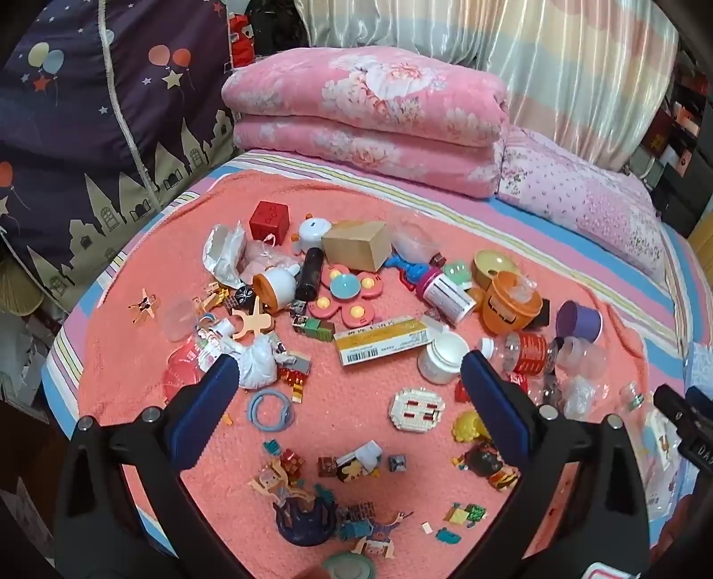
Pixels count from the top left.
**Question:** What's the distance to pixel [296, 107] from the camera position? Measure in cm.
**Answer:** Looks like 57.8 centimeters.

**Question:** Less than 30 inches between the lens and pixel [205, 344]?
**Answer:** Yes

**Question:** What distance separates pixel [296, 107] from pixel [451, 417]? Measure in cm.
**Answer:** It's about 72.5 centimeters.

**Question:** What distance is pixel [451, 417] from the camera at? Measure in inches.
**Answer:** Roughly 12.6 inches.

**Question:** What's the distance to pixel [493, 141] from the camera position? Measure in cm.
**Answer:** Looks like 45.7 centimeters.

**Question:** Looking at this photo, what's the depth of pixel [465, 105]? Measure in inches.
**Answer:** Close to 16.6 inches.

